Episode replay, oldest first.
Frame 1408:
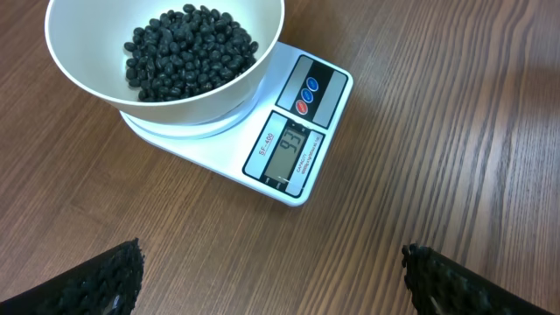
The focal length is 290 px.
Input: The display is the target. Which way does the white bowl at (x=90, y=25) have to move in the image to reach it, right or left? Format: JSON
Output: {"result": "right"}
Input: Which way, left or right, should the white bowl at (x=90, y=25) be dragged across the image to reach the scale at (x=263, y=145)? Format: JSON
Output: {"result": "right"}
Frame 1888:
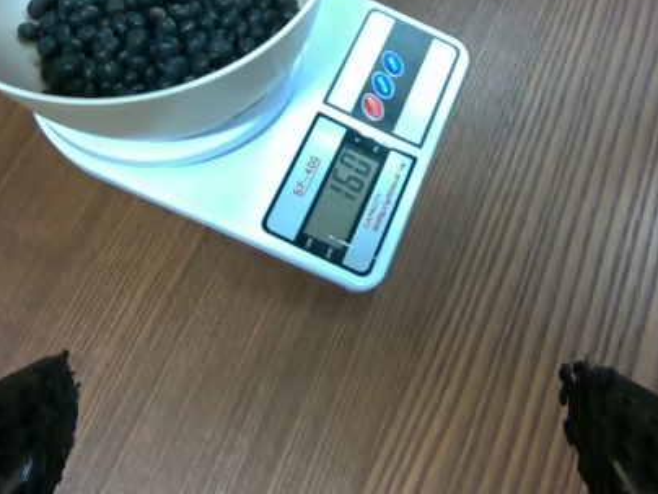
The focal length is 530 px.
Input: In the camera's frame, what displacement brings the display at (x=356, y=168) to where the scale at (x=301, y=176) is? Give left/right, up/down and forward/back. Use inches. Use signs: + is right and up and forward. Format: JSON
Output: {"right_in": -1.0, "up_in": -0.2, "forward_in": -0.2}
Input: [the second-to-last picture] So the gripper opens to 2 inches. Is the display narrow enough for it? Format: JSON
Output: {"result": true}
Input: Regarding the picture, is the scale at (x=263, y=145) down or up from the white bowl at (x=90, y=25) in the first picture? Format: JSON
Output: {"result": "down"}
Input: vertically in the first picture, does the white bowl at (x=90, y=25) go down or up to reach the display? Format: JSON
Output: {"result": "down"}
